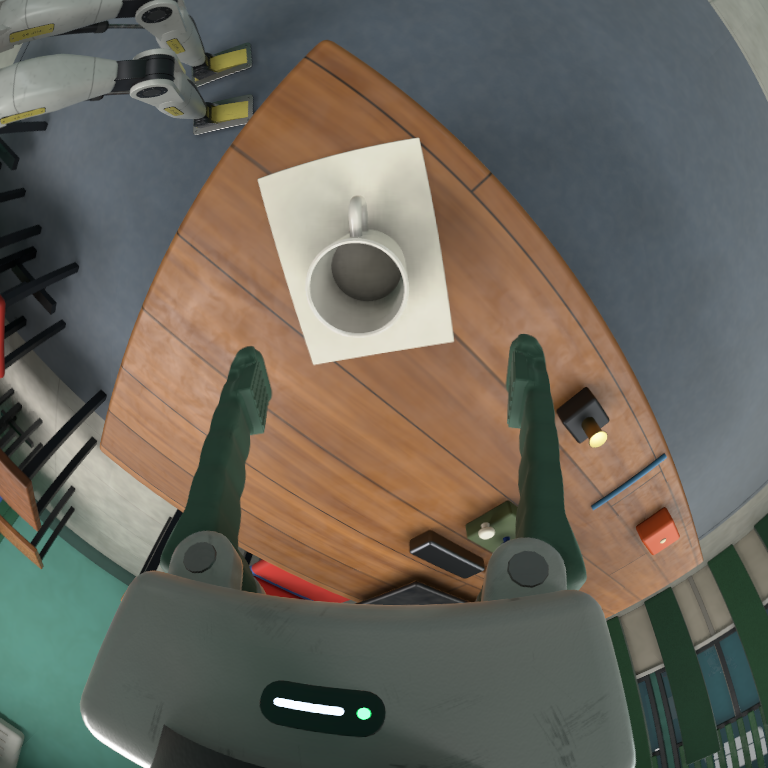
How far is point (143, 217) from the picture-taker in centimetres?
97.8

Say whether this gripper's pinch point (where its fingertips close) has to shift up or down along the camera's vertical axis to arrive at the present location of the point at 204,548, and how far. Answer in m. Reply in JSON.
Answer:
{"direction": "down", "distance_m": 0.050}

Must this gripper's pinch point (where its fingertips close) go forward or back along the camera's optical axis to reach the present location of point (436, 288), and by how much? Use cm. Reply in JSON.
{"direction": "forward", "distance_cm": 20.2}

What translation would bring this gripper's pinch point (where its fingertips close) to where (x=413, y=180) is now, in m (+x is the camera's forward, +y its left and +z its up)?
(0.141, -0.030, 0.202)

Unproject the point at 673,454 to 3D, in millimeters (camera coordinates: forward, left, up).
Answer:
(1450, -1631, -397)

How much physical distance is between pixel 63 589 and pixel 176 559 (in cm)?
439.9

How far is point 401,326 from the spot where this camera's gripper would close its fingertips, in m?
0.237

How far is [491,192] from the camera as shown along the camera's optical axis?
32.0cm

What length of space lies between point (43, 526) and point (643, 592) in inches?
144.95

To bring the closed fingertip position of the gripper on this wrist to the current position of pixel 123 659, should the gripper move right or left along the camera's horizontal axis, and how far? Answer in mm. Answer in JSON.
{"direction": "left", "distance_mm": 48}

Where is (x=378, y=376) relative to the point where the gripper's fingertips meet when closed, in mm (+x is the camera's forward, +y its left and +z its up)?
(269, 8, 0)

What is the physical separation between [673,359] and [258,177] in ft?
5.441

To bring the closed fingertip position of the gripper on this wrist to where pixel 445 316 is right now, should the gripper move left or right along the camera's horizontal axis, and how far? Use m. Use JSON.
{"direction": "right", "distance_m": 0.071}

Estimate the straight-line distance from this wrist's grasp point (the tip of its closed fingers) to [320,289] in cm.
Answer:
17.9

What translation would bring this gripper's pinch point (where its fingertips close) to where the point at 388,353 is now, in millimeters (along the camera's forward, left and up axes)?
(252, -5, 28)

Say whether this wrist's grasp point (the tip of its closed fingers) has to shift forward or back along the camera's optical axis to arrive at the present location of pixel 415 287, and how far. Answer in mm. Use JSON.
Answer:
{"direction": "forward", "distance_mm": 203}

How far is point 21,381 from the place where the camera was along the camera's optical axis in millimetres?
1456

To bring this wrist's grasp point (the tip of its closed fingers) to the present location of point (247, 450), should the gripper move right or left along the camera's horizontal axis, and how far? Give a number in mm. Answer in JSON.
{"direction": "left", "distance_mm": 57}

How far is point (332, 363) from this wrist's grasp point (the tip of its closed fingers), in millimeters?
272

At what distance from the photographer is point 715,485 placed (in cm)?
160.9
